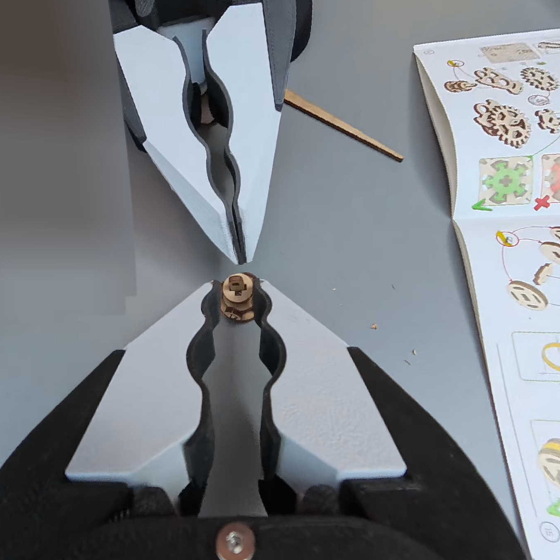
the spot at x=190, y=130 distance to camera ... 14.2 centimetres.
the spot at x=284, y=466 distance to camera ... 6.8 centimetres.
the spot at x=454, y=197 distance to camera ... 19.6 centimetres.
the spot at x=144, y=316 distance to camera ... 17.5 centimetres.
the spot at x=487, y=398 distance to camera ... 15.2 centimetres.
